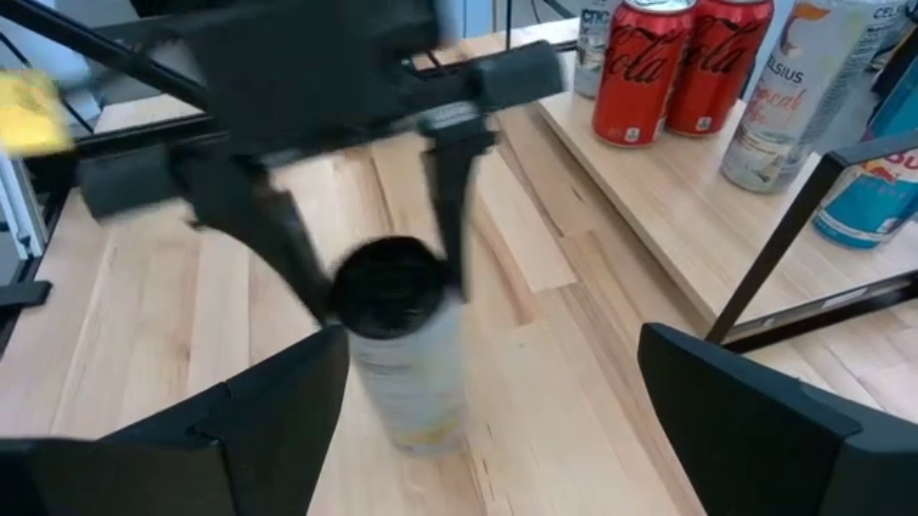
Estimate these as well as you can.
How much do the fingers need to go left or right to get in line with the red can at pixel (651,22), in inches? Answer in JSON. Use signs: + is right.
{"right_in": 5.5}
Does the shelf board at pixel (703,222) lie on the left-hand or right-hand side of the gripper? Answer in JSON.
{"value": "right"}
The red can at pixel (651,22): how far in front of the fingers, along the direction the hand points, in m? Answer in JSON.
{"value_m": 0.296}
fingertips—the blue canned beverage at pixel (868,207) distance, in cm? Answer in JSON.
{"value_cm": 34.9}
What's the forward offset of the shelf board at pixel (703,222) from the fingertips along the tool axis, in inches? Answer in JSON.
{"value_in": 10.3}
